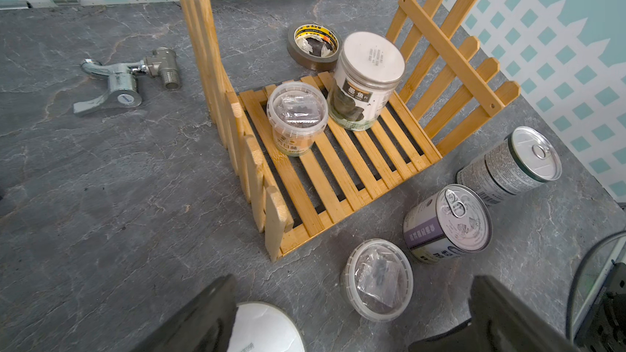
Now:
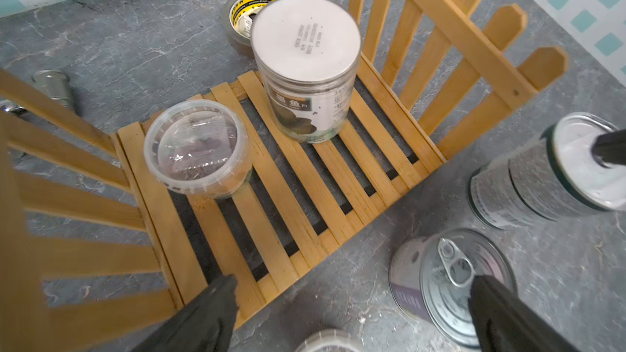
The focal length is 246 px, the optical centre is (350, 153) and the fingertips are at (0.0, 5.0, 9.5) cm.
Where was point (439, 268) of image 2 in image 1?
[446, 205]
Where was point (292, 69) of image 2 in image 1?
[366, 71]
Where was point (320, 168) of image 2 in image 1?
[359, 148]
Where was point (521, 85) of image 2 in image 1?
[496, 101]
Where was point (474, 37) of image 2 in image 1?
[470, 72]
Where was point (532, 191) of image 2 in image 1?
[499, 171]
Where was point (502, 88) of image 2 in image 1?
[485, 103]
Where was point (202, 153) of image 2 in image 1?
[302, 115]
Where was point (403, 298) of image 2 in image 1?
[417, 236]
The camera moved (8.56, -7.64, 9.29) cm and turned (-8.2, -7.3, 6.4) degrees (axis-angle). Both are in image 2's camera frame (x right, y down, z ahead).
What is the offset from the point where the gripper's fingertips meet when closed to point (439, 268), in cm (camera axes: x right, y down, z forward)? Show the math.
Same point in image 1: (446, 205)
Lens distortion: small
Corrected for the turn = (446, 205) rotated by (8.2, 7.3, -6.4) degrees = (486, 158)
Disparity in y = 158 - 268 = -110 px
Pixels from centre = 158 - 153 = 5 px
Depth = (focal length * move down - pixels from centre * move ahead) / disparity = (246 * (-7.64) - 5 * 9.29) / (-110) = (-1879.44 - 46.45) / (-110) = -1925.89 / (-110) = 17.5 cm
Right of the camera: about 6.3 cm
Down from the camera: about 7.7 cm
Offset = (right, down, depth) - fingertips = (6.3, 7.7, 17.5) - (0.0, 5.0, 9.5) = (6.3, 2.7, 8.0) cm
If I closed now, would that point be between the fingertips? no
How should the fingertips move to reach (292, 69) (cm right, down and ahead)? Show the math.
Same point in image 1: (366, 71)
Lens distortion: small
Corrected for the turn = (366, 71) rotated by (8.2, 7.3, -6.4) degrees = (388, 25)
Disparity in x = 388 - 292 = 96 px
Pixels from centre = 388 - 350 = 38 px
Depth = (focal length * move right - pixels from centre * move ahead) / disparity = (246 * 8.56 - 38 * 9.29) / 96 = (2105.76 - 353.02) / 96 = 1752.74 / 96 = 18.3 cm
Right of the camera: about -4.3 cm
Down from the camera: about -5.8 cm
Offset = (right, down, depth) - fingertips = (-4.3, -5.8, 18.3) - (0.0, 5.0, 9.5) = (-4.3, -10.8, 8.8) cm
If I closed now, would that point be between the fingertips? no
